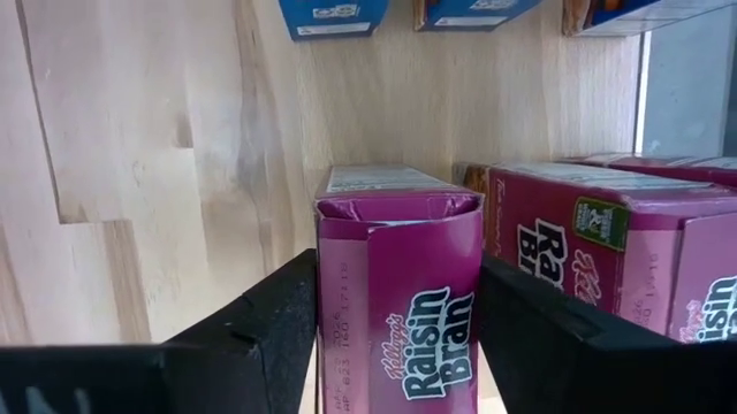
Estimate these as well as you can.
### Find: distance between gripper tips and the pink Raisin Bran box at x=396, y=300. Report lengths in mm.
21 mm

